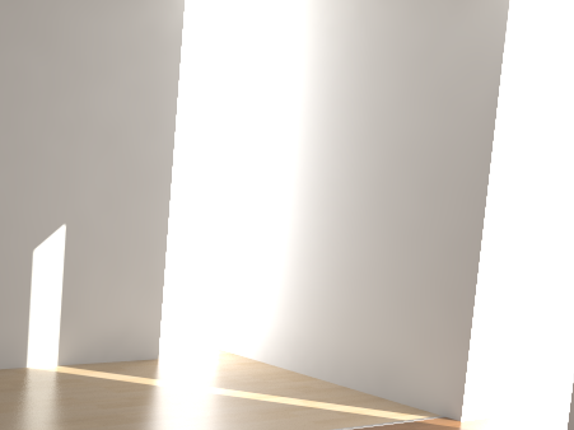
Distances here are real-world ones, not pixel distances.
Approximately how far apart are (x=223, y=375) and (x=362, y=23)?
2453 millimetres

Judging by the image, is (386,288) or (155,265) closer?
(386,288)

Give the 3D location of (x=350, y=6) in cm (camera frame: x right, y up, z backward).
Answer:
(40, 134, -754)

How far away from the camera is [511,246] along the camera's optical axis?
6.88 metres

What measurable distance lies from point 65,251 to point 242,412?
1.69 m

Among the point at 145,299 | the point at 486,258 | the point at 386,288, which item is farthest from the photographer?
the point at 145,299

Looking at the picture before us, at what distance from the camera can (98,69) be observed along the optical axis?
7.28m

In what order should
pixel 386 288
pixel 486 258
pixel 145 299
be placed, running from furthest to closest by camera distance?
1. pixel 145 299
2. pixel 386 288
3. pixel 486 258

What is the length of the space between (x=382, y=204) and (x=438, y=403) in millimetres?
1309

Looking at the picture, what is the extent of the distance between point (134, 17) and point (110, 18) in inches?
7.4

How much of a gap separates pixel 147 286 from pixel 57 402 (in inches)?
63.2

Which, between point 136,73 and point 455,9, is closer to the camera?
point 455,9

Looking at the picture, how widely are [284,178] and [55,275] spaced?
5.83 feet

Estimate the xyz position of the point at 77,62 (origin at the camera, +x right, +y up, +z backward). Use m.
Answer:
(-1.33, 0.96, -7.17)

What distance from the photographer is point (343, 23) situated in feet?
24.9

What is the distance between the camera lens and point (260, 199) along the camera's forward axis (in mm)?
8138

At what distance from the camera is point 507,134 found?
674 centimetres

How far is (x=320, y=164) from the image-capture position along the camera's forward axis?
7.70m

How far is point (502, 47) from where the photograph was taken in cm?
665

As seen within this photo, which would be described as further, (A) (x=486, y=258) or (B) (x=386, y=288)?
(B) (x=386, y=288)

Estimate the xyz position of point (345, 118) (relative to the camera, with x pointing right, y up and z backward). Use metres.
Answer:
(0.37, 0.62, -7.54)

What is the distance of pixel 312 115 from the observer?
7.77 m

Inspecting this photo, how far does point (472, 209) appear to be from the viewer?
6755 mm
